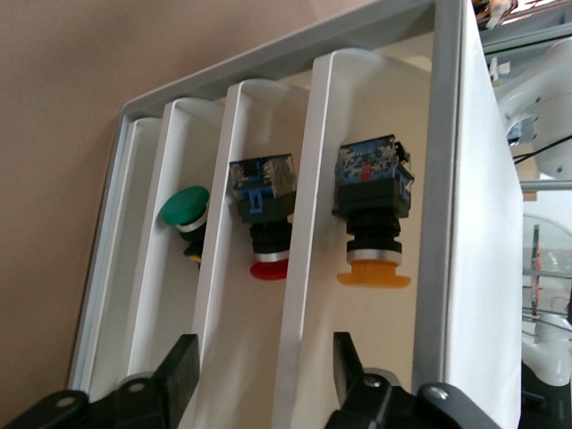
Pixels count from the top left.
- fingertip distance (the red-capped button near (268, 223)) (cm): 7.9
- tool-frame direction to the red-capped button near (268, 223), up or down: up
